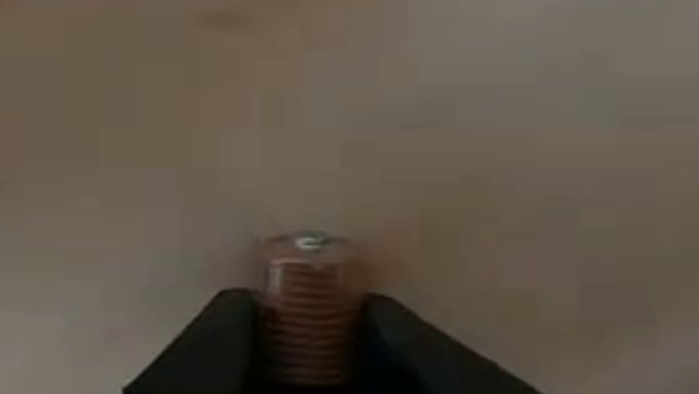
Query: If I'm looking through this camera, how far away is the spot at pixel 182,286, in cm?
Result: 11.0 centimeters
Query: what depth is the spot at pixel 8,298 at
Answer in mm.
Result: 109 millimeters
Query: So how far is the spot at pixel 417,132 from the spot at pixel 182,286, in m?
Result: 0.038 meters
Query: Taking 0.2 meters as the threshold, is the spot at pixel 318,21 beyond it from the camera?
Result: Nope
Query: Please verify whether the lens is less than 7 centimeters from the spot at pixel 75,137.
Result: Nope
